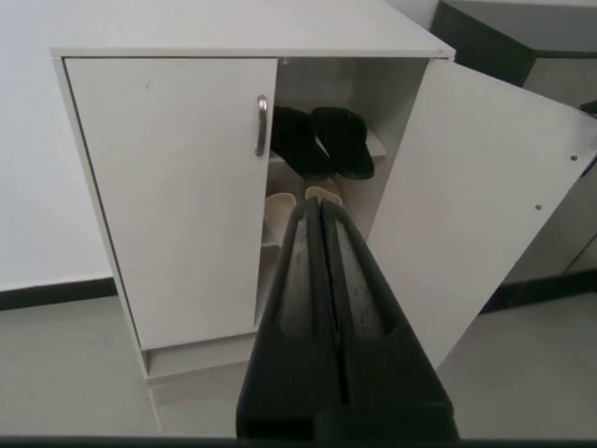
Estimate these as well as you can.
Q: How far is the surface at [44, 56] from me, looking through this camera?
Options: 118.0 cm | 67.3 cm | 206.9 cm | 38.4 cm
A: 67.3 cm
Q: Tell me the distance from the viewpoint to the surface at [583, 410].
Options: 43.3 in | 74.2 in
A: 43.3 in
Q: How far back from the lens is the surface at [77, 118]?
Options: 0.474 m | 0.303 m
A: 0.474 m
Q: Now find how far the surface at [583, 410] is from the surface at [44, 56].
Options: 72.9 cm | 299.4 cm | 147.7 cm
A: 147.7 cm
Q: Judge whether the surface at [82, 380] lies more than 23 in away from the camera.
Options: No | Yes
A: Yes
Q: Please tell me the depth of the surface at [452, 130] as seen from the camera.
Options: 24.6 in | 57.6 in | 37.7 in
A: 24.6 in
